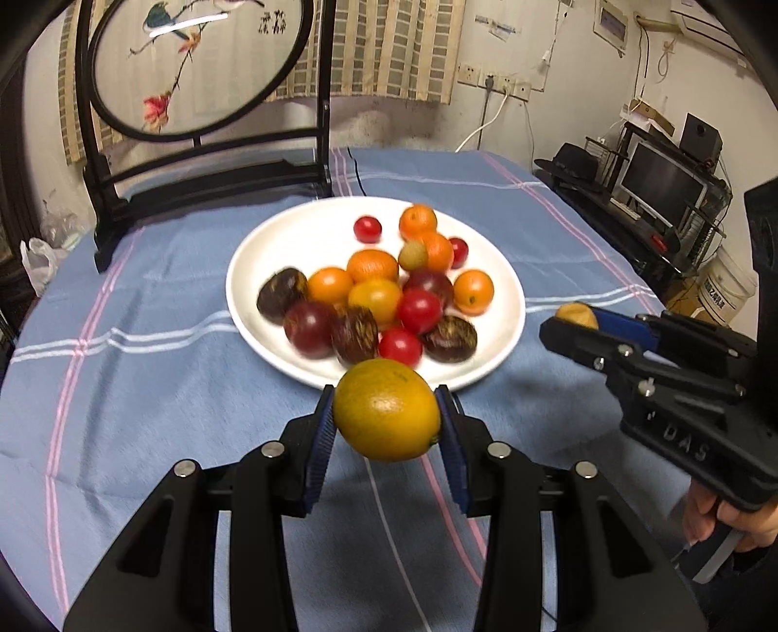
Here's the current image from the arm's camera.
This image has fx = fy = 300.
Q1. Assess: is the yellow-orange citrus fruit at (387, 410) narrow enough for a finger spread of 26 mm? Return JSON.
A1. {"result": false}

Q2. Measured from the camera's view, what's the offset of the yellow-orange citrus fruit at (387, 410) from the white plate at (253, 272) in left/right, up/down and forward/back? Use millimeters. Count right and up and forward as positive. Return JSON.
A2. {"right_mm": 116, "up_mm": -70, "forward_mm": -150}

